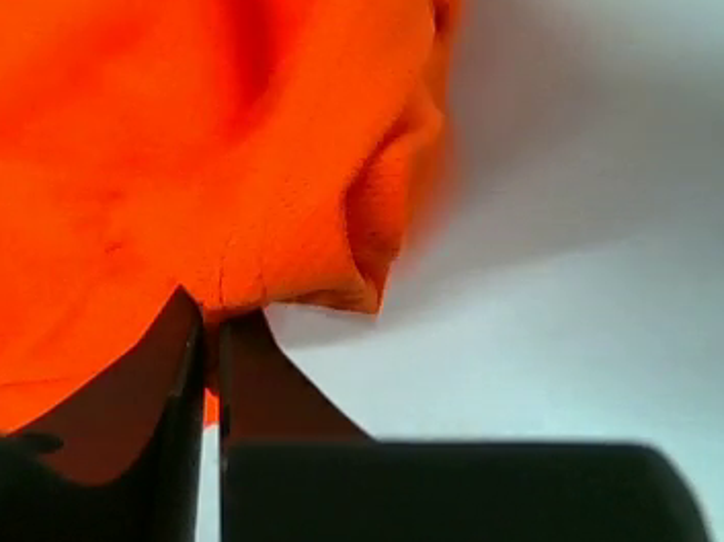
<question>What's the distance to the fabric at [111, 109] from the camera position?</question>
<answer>I'd say 233 mm.</answer>
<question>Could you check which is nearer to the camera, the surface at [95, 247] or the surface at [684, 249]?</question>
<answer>That's the surface at [684, 249].</answer>
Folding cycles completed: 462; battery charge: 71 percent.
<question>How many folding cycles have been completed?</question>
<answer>A total of 462 folding cycles have been completed.</answer>
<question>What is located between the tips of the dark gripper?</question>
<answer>A portion of the bright orange cloth is located between the gripper tips.</answer>
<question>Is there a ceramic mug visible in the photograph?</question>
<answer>No, there is no ceramic mug visible in the photograph.</answer>
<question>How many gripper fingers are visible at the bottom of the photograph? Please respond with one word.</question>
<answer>Two</answer>
